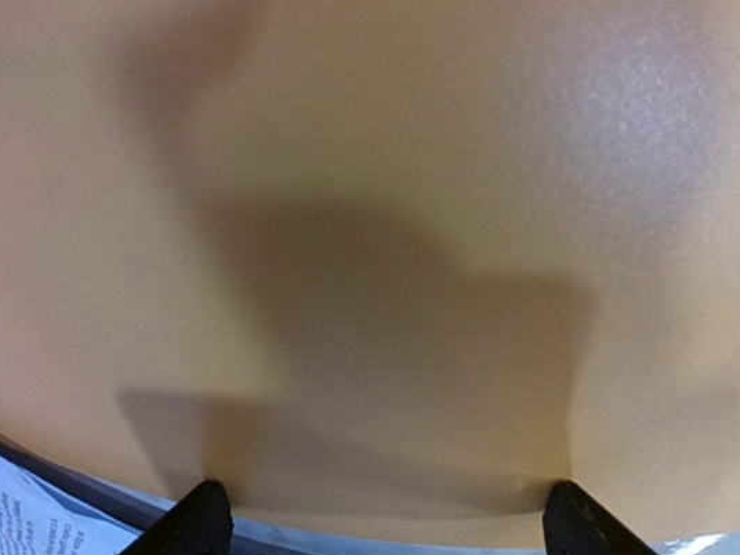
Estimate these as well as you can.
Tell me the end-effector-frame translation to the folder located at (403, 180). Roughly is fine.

2 mm right / 73 mm up / 7 mm back

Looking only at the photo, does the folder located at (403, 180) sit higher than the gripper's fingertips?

yes

